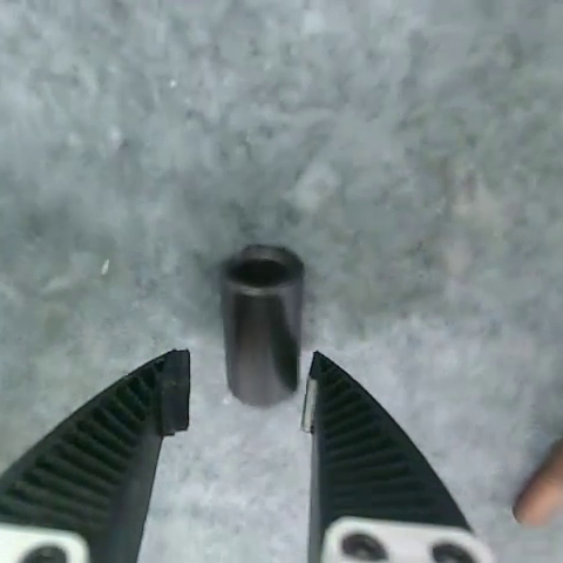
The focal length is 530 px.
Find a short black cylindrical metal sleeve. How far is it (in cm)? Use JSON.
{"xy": [263, 324], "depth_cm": 11.0}
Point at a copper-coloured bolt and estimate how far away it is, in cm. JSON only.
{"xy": [558, 473], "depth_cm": 15.4}
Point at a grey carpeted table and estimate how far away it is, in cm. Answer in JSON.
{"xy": [22, 176], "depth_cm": 10.7}
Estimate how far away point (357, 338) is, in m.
0.13
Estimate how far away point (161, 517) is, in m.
0.18
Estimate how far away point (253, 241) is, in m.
0.12
